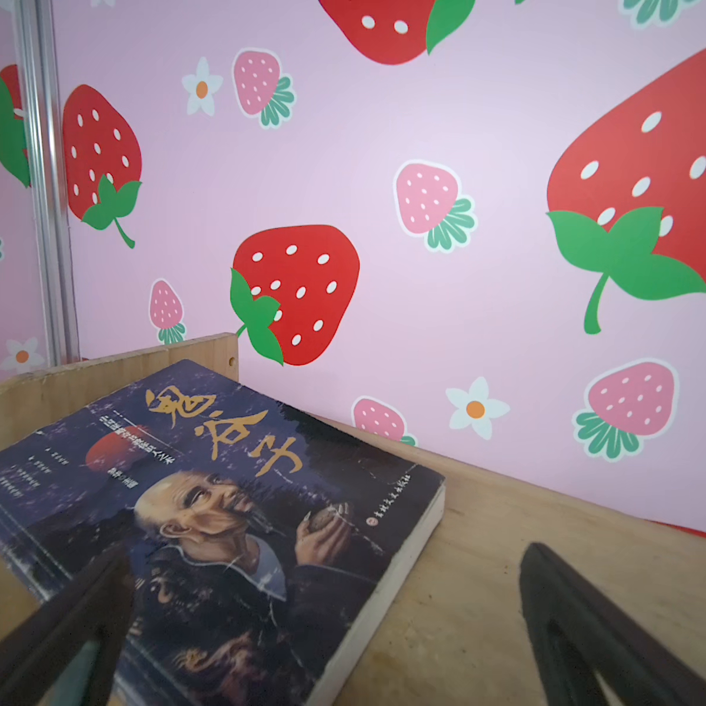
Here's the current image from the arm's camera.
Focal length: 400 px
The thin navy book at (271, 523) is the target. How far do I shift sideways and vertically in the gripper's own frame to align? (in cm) Left 2.3cm, then down 5.7cm
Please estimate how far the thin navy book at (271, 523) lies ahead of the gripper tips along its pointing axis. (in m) Approximately 0.062m
